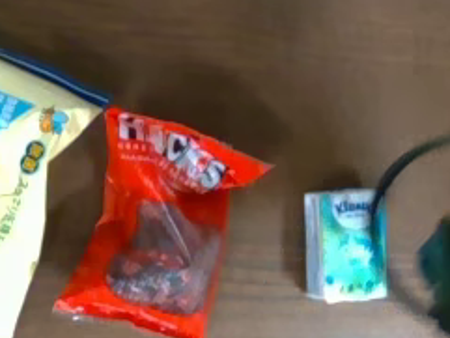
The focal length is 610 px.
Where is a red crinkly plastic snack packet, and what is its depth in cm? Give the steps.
Pixel: (146, 277)
Opposite edges: (138, 325), (190, 130)
Span in the image = sqrt((190 - 138)^2 + (325 - 130)^2) = 202 px
True span: about 12.3 cm
Distance from the camera = focal length * true span / span in the image = 610 * 12.3 / 202 = 37.1 cm
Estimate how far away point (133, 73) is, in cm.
41.2
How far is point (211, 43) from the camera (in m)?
0.426
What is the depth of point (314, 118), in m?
0.444
